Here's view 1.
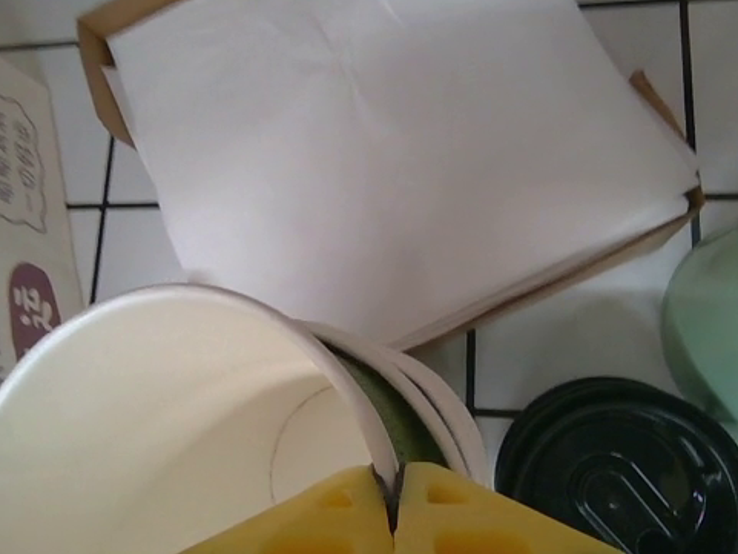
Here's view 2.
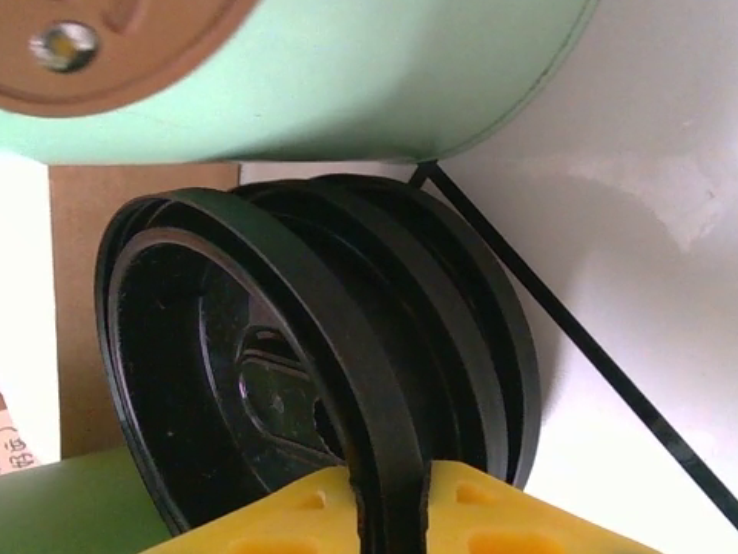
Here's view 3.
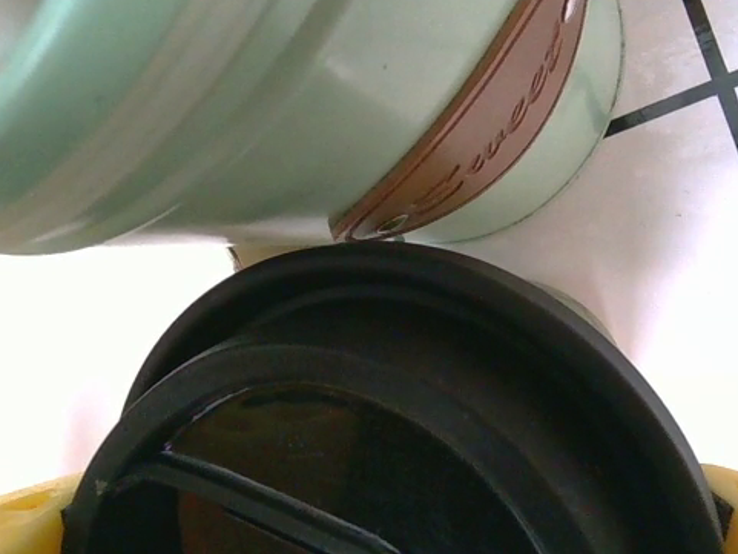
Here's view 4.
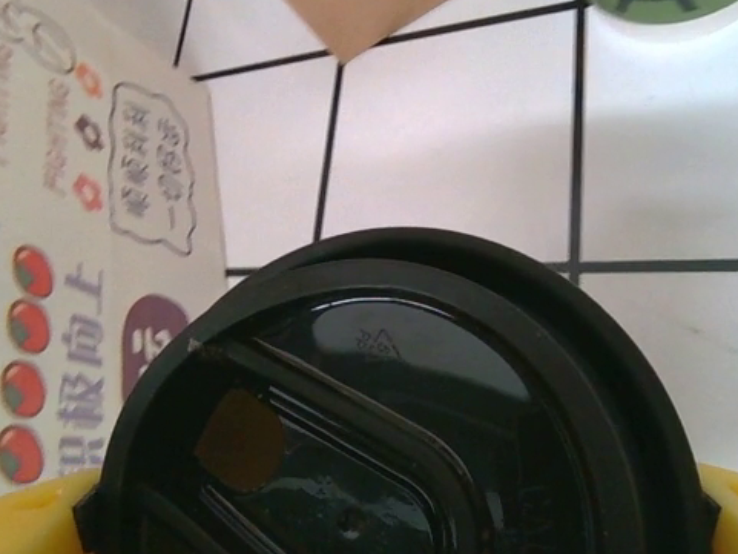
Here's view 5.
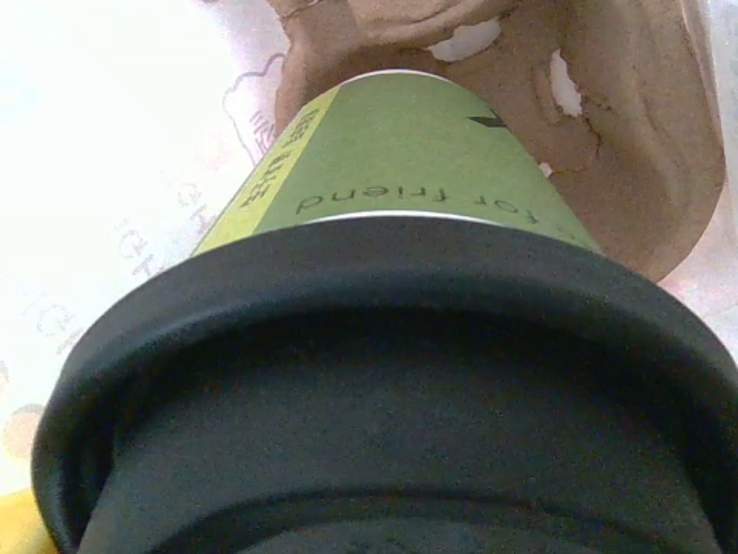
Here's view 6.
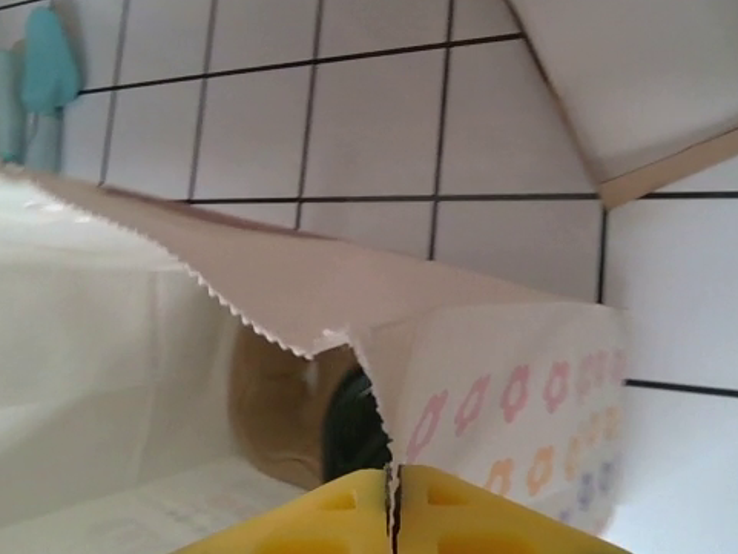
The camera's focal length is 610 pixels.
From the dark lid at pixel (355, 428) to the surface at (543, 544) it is 0.293 meters.
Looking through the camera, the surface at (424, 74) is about 0.390 meters away.
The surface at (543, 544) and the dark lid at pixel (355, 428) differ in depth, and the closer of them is the surface at (543, 544).
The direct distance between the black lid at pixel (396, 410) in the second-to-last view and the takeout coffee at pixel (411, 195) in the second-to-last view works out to 0.031 meters.
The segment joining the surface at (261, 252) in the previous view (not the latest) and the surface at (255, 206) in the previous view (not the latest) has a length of 0.026 meters.
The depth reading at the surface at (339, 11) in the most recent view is 0.425 meters.
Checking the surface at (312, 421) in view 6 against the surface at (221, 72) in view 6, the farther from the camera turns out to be the surface at (221, 72) in view 6.
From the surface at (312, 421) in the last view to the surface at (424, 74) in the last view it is 0.234 meters.
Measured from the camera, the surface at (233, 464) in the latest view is 0.386 meters away.
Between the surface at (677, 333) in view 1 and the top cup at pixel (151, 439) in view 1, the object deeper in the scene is the surface at (677, 333) in view 1.
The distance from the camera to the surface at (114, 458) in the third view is 0.072 meters.
